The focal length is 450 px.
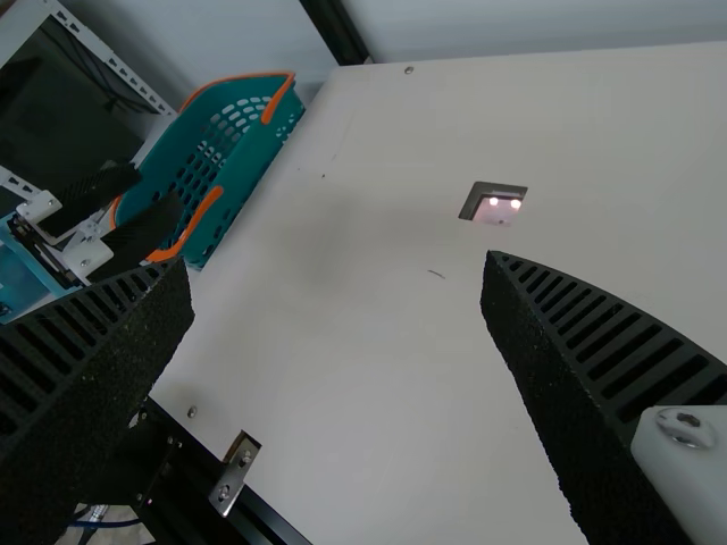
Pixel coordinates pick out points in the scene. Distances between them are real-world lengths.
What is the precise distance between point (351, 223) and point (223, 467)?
0.319 meters

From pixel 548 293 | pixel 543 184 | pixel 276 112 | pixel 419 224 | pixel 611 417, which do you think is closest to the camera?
pixel 611 417

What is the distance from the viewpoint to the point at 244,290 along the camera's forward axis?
60.3 cm

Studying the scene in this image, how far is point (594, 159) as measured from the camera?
0.441 meters

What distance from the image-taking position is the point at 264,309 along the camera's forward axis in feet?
1.861

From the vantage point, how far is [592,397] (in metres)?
0.066

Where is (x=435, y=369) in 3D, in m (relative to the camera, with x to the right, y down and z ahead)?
(0.067, 0.092, 0.419)

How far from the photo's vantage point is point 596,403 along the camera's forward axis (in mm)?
65

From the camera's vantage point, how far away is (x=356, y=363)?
1.524 ft

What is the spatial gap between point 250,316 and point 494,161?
35.2 centimetres

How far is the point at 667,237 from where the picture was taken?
14.70 inches

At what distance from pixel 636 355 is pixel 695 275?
357 mm

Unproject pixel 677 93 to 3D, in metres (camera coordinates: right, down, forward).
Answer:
(0.306, -0.174, 0.430)

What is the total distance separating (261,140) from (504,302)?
2.130 feet

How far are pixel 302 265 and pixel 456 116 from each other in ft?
0.890

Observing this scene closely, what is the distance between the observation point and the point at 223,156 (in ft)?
2.909

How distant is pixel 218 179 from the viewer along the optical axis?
0.643 meters

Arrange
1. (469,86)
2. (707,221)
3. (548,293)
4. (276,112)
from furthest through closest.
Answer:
1. (276,112)
2. (469,86)
3. (707,221)
4. (548,293)

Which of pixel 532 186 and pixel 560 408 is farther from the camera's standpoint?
pixel 532 186

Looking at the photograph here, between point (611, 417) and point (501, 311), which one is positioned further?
point (501, 311)

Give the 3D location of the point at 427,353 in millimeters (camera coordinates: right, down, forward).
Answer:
(61, 79, 430)

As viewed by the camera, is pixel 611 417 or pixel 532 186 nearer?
pixel 611 417

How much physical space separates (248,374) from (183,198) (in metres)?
0.465
